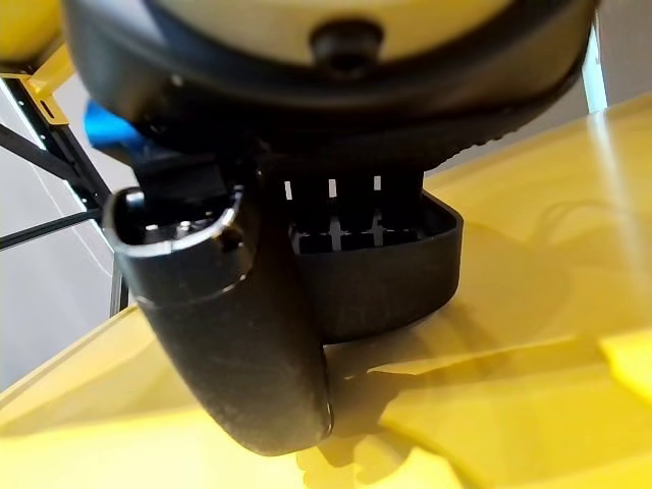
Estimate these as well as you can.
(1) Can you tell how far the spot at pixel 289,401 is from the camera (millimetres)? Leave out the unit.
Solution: 65
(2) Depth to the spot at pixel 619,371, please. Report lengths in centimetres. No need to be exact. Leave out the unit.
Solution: 7
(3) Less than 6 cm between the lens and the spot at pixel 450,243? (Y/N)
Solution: N.
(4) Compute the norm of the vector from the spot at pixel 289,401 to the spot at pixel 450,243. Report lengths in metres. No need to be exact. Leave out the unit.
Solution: 0.06
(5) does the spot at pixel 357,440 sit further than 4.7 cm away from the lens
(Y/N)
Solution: Y.
